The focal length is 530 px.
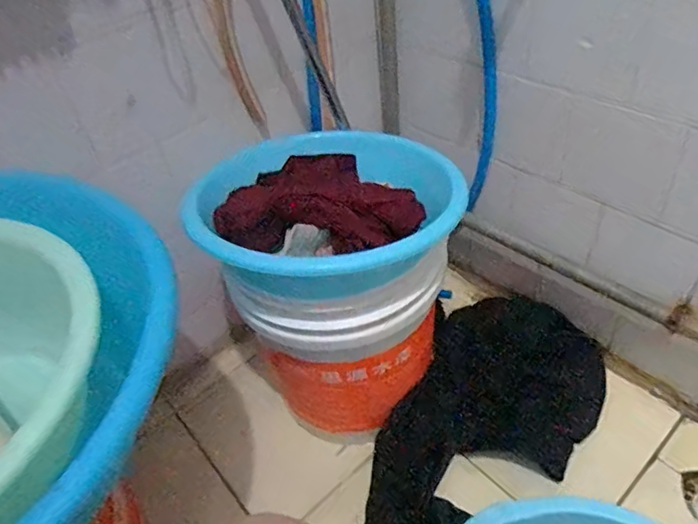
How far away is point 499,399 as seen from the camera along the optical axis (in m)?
0.85

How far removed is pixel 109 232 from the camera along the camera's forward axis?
560mm

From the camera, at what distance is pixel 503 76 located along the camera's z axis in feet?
2.50

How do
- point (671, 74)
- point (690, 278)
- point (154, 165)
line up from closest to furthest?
point (671, 74)
point (690, 278)
point (154, 165)

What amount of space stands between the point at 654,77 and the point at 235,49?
0.55 metres

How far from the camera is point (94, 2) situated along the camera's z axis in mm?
561

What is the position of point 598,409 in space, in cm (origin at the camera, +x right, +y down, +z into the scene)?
(39.4, 23.3, 83.4)

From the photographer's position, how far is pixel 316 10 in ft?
2.55

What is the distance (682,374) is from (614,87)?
0.46 m

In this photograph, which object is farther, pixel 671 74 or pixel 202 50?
pixel 202 50

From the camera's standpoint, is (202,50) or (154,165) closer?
(202,50)

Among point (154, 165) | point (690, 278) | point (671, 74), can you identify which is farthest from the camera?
point (154, 165)

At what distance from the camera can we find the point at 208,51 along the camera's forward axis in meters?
0.76

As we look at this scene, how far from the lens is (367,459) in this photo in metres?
0.83

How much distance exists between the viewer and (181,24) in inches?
27.08

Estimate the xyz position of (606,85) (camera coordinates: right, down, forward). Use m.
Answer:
(0.333, -0.227, 0.675)

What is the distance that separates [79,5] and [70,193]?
0.19 meters

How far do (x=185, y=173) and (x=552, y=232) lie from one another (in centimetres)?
62.3

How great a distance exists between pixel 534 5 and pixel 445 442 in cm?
63.0

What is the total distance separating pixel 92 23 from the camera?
22.62 inches

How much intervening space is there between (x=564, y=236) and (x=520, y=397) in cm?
27.2

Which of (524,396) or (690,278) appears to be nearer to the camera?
(690,278)

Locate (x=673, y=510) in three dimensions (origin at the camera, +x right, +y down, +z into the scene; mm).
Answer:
(464, 356, 754)
